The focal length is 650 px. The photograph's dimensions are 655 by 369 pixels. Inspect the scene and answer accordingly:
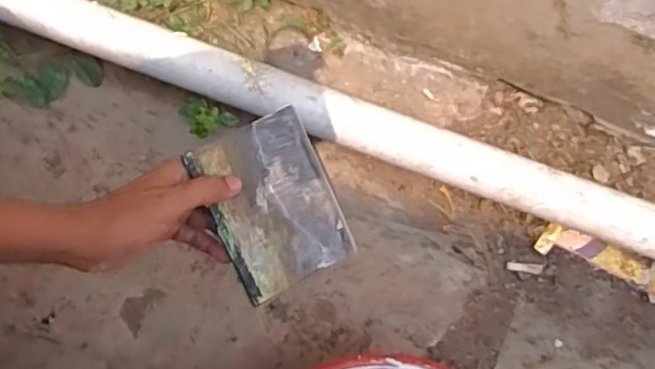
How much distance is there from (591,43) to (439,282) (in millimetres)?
253

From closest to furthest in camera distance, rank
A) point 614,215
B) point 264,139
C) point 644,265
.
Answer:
point 264,139, point 614,215, point 644,265

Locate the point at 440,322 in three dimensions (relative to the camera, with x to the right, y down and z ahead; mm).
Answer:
(107, 133, 639)

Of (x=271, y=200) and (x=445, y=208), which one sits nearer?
(x=271, y=200)

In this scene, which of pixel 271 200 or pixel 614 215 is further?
pixel 614 215

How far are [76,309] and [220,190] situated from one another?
27.9 cm

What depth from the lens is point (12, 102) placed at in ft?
2.186

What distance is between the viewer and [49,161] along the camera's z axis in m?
0.666

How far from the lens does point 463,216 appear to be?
67.0cm

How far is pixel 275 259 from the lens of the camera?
1.532ft

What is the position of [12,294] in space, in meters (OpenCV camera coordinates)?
(-0.312, 0.109, 0.616)

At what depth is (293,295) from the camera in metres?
0.646

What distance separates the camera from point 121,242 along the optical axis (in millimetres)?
409

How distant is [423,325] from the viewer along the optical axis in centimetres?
63.6

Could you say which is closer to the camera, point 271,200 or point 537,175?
point 271,200

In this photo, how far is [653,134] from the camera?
67.8cm

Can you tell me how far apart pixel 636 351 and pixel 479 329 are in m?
0.152

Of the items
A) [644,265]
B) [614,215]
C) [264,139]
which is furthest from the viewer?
[644,265]

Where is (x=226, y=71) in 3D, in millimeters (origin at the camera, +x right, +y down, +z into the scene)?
(-93, -103, 595)

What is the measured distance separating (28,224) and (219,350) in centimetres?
26.8

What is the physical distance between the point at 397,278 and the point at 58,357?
1.103 feet

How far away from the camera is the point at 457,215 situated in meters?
0.668
